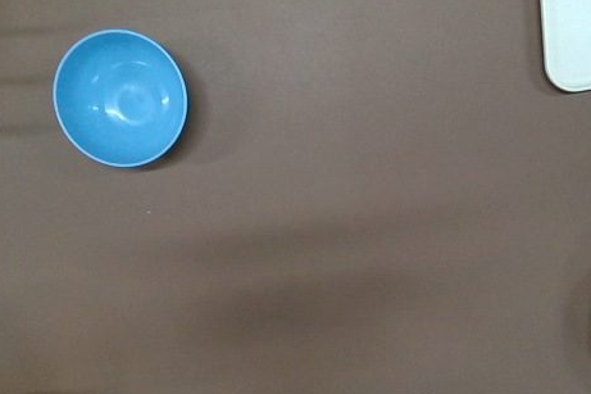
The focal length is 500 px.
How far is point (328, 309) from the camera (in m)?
0.59
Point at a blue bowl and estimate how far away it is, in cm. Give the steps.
Location: (121, 98)
Edge pixels: (119, 30), (119, 166)
Size in pixels = 166 - 30 = 136 px
Real size ~ 13.7 cm
Depth = focal length * real size / size in pixels = 500 * 13.7 / 136 = 50.4 cm
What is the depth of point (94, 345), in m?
0.60
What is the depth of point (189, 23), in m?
0.53
